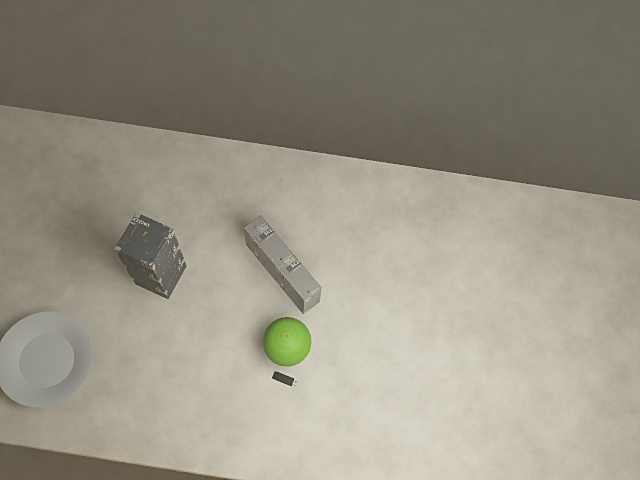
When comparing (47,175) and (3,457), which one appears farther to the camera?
(3,457)

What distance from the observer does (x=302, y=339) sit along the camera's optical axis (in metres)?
1.301

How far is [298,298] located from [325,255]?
0.127 meters

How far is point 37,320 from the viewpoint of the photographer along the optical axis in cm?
135.0

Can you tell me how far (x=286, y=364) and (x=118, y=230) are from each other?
39.9 cm

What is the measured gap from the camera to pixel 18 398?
130.1 cm

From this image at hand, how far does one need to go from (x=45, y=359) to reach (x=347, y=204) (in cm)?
59.3

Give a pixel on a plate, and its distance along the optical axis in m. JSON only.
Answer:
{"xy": [45, 359], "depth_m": 1.339}

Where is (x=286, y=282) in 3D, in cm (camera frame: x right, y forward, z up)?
(-5.6, 133.3, -7.1)

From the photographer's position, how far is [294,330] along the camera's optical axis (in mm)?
1301

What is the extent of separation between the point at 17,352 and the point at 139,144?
435mm

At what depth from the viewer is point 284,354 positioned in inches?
50.92

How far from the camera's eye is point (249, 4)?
234.8 centimetres

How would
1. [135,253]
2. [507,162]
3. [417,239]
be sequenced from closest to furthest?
[135,253] → [417,239] → [507,162]

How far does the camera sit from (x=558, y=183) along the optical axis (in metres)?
2.180

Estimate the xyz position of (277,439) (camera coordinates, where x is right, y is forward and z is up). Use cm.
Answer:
(-7.0, 131.1, -33.0)

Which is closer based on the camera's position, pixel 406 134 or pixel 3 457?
pixel 3 457

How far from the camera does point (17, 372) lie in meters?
1.327
